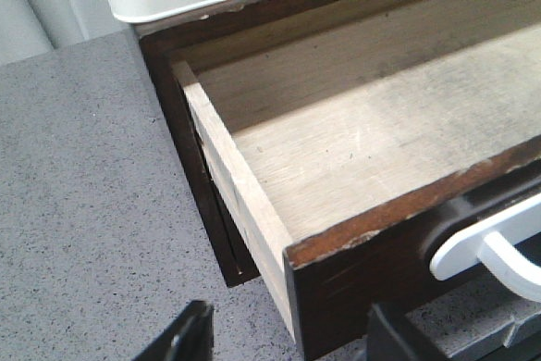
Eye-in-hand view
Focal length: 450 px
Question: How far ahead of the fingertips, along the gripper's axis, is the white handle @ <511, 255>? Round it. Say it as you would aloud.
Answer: five centimetres

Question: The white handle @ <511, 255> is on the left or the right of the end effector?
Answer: right

